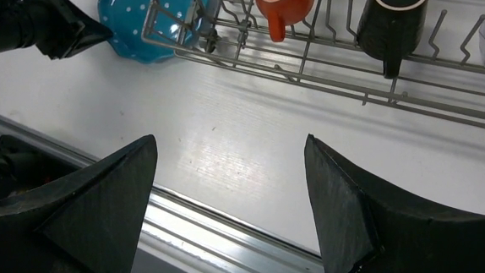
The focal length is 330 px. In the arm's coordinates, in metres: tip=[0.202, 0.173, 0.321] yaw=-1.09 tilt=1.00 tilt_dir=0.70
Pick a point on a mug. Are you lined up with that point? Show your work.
Mug: at (390, 25)
Where the gripper would land, going straight down: (314, 137)
Gap right in the picture ≈ 0.088 m
Gap up in the picture ≈ 0.110 m
Picture right, in the arm's axes = (cos(yaw), sin(yaw)) = (cos(-1.09), sin(-1.09)) = (0.462, -0.887)
Picture up, in the arm's axes = (-sin(yaw), cos(yaw)) = (0.887, 0.462)
Move = gap right · picture right + gap up · picture up = 0.088 · (0.462, -0.887) + 0.110 · (0.887, 0.462) = (0.138, -0.027) m
Goal = tip + move = (0.202, 0.173) + (0.138, -0.027) = (0.340, 0.146) m
Distance to move = √(0.138² + (-0.027)²) = 0.141 m
Lined up (within 0.02 m)? 0.141 ≥ 0.02, so no
